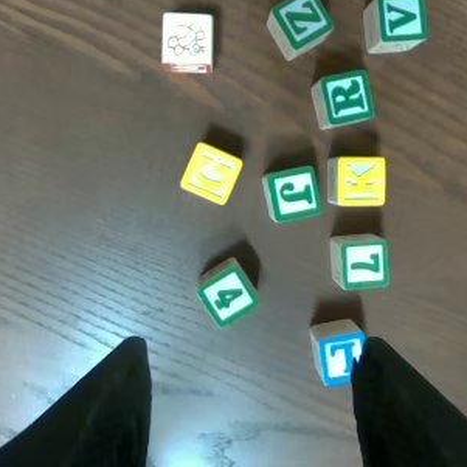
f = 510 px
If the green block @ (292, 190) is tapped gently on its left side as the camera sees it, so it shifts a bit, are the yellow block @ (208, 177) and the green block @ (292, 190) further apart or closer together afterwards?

further apart

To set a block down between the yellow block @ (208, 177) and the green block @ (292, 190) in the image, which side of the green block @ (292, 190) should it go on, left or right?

left

